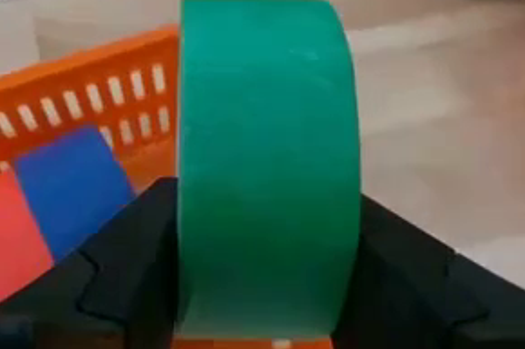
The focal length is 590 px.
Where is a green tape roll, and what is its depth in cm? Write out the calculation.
Position in the image: (267, 152)
Opposite edges: (178, 167), (359, 167)
Size in the image = 359 - 178 = 181 px
Actual size ~ 2.5 cm
Depth = focal length * actual size / size in the image = 590 * 2.5 / 181 = 8.1 cm
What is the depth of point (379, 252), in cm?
7.5
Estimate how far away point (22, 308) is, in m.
0.061
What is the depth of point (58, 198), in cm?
15.3
